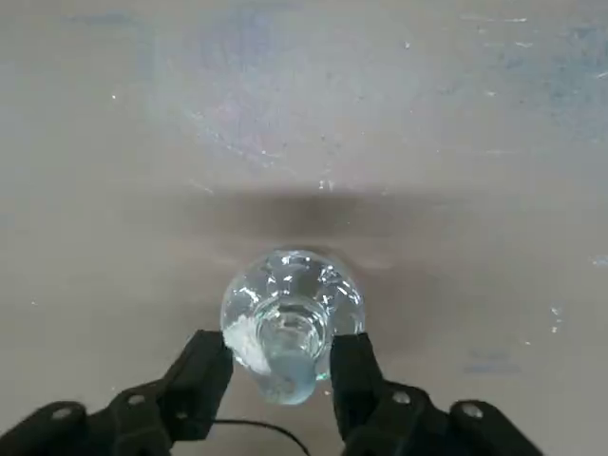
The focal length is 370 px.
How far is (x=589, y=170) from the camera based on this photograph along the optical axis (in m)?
0.221

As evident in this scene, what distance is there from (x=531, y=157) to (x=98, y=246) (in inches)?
10.88

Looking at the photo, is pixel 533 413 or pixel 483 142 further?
pixel 533 413

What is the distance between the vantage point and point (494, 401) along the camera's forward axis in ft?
0.830

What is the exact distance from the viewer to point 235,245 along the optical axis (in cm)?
23.4

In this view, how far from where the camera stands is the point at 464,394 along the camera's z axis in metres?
0.253

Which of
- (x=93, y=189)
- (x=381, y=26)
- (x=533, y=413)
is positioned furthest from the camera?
(x=533, y=413)

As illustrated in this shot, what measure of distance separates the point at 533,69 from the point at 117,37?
0.242 metres

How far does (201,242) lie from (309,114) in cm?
10.4

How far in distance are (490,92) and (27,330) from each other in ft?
1.100

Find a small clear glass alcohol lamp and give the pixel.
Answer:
(291, 318)

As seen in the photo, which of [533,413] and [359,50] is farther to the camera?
[533,413]

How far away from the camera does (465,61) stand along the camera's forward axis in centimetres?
21.1

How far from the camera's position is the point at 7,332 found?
0.249m

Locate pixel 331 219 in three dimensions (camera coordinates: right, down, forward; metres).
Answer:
(0.015, -0.008, 0.230)

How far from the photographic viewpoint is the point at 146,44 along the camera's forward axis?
21.2 cm

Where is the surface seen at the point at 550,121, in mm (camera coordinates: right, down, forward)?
(145, -66, 216)

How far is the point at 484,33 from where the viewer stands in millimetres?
208
